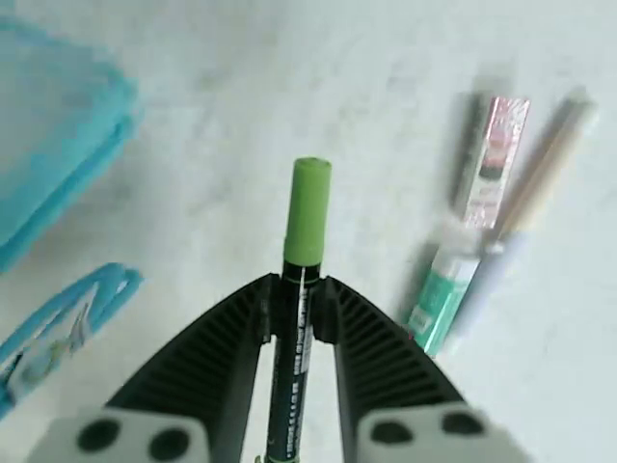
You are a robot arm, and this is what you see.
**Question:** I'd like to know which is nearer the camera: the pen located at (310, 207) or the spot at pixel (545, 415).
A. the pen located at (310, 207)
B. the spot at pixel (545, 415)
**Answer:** A.

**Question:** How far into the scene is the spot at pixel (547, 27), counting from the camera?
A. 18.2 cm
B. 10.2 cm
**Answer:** A.

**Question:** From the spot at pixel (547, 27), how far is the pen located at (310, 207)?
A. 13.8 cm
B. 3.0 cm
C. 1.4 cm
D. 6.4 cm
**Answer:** A.

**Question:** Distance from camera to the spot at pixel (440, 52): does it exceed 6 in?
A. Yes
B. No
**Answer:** A.

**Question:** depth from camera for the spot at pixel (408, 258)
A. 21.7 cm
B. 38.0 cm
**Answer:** A.

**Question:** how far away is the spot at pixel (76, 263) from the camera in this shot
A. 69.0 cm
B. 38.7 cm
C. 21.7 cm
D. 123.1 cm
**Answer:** C.

